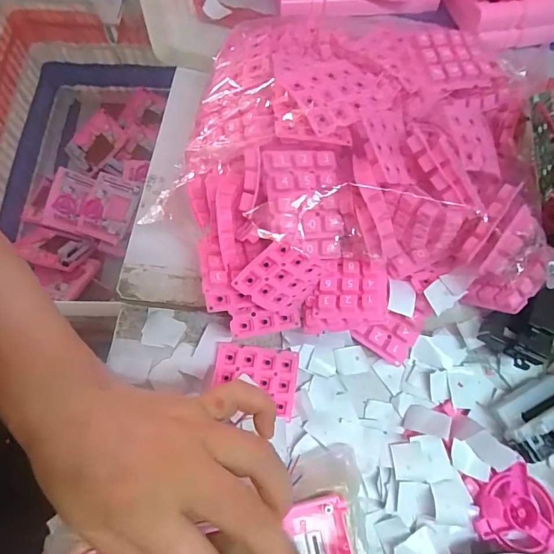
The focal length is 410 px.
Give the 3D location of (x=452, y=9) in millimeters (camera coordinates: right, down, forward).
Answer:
(175, -266, 407)

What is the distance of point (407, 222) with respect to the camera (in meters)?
0.286

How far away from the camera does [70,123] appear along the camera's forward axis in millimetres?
1180

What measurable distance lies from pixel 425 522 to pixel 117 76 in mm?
1287

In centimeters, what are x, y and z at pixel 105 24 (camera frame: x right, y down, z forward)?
(-42.0, -62.1, 100.4)

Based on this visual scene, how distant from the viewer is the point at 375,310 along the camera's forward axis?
0.274m

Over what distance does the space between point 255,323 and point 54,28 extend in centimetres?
112.8

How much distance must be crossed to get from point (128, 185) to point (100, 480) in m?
0.935

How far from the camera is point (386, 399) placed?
0.302m

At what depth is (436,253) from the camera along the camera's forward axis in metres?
0.310

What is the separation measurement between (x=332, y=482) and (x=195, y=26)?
41.1 cm

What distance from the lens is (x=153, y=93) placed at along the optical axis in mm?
1201

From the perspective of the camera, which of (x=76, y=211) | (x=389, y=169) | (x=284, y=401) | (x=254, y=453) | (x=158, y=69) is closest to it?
(x=254, y=453)

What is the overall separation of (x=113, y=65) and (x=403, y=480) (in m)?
1.245

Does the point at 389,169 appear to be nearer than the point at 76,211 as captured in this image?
Yes

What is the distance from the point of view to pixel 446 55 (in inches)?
11.85

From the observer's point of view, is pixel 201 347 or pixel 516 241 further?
pixel 201 347

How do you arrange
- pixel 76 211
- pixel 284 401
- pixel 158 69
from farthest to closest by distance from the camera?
1. pixel 158 69
2. pixel 76 211
3. pixel 284 401

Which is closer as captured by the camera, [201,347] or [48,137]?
[201,347]

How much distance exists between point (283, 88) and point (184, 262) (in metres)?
0.146

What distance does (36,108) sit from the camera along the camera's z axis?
110.0cm

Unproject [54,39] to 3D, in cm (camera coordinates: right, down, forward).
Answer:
(-57.9, -61.6, 106.3)

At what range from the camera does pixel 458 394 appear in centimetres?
29.7
